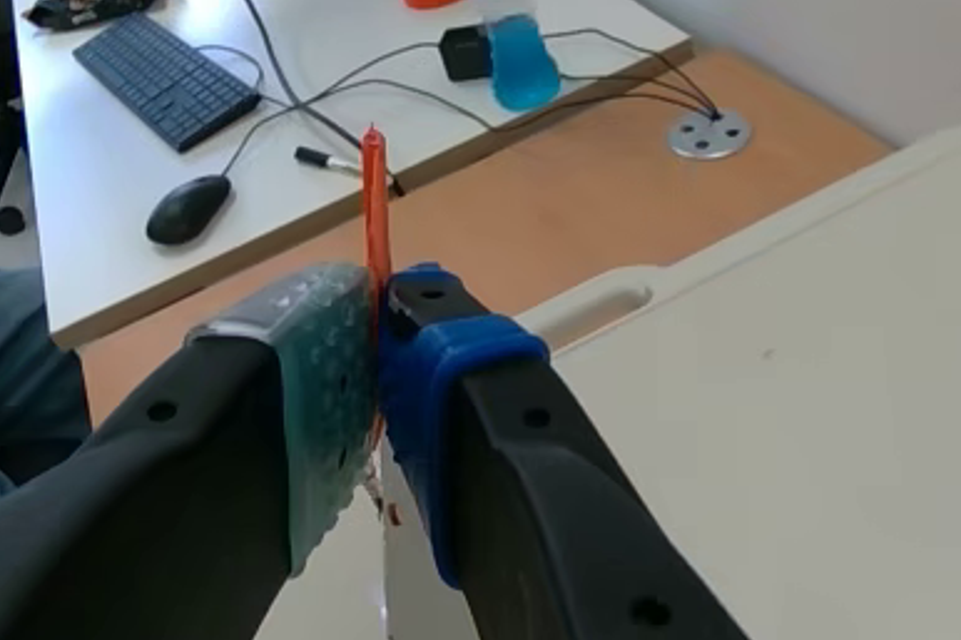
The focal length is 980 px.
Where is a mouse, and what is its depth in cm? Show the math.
Location: (190, 210)
Edge pixels: (156, 242), (223, 175)
Apparent size = √((223 − 156)² + (242 − 175)²) = 95 px
Physical size ≈ 9.8 cm
Distance = focal length × physical size ÷ apparent size = 980 × 9.8 ÷ 95 = 101.1 cm
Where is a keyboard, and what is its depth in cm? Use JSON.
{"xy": [178, 93], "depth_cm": 118.2}
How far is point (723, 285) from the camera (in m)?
0.456
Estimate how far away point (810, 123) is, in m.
0.883
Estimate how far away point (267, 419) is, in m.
0.100
